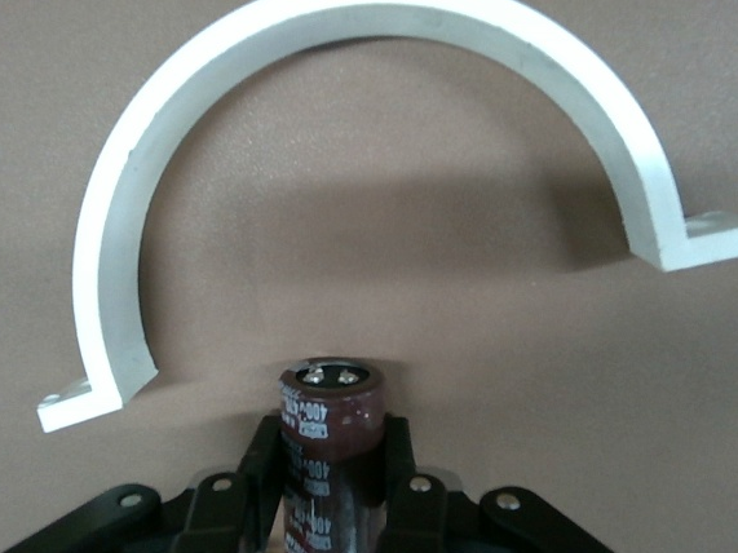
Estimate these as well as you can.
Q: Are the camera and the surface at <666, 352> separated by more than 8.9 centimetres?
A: yes
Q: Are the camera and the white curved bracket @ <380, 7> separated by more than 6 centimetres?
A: yes
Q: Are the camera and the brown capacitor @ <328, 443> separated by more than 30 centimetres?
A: no
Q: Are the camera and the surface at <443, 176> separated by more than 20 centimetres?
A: no
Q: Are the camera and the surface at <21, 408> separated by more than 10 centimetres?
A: yes
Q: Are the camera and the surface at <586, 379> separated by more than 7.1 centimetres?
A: yes
